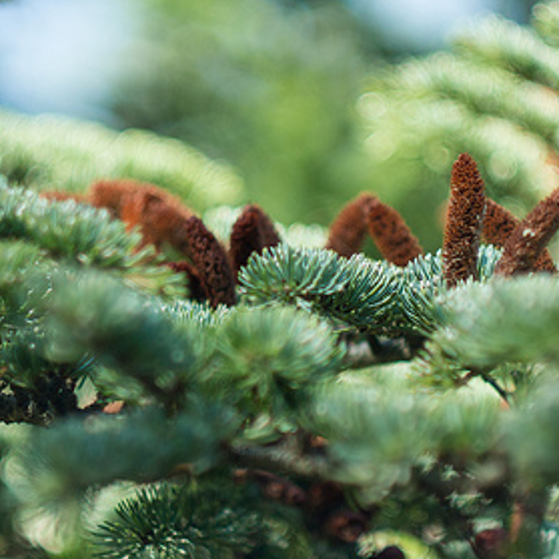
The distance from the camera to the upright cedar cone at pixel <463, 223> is 461 mm.
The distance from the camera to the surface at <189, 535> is 469 mm.
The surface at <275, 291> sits 450 mm from the camera.
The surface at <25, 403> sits 445 mm from the camera.
